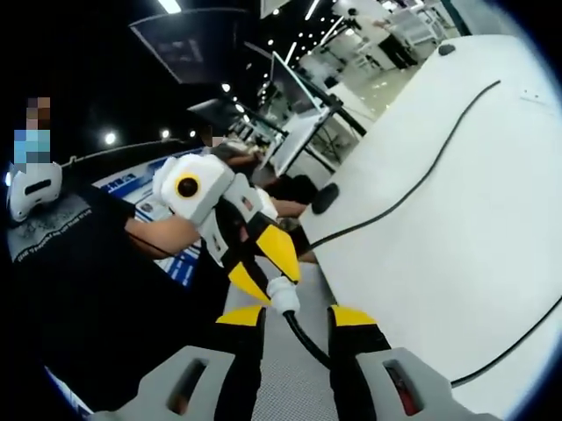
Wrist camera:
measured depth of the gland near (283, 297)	126 mm
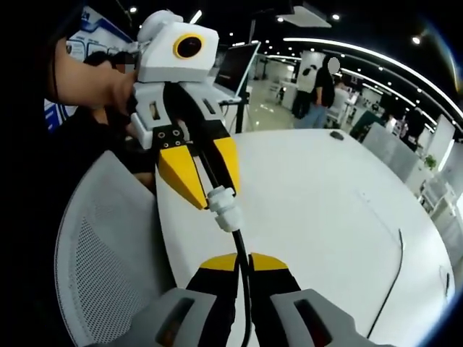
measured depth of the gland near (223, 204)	103 mm
